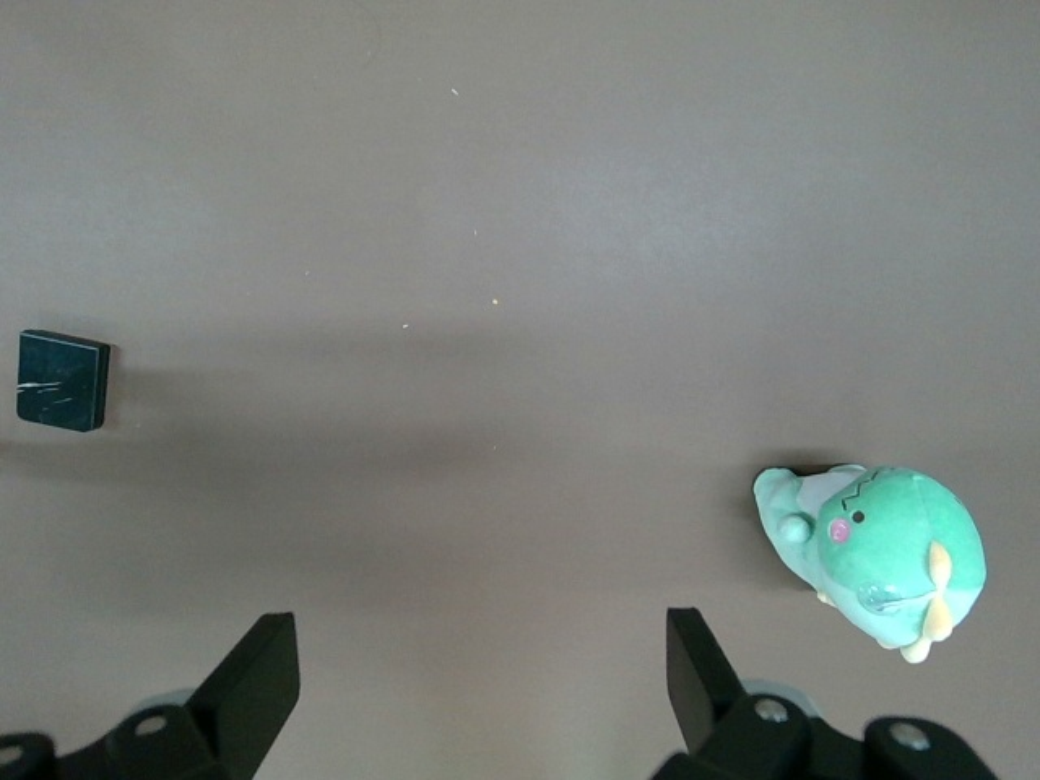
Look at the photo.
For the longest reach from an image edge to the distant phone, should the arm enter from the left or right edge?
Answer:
right
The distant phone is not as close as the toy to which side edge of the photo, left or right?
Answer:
right
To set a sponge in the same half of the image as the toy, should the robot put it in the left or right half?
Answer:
right
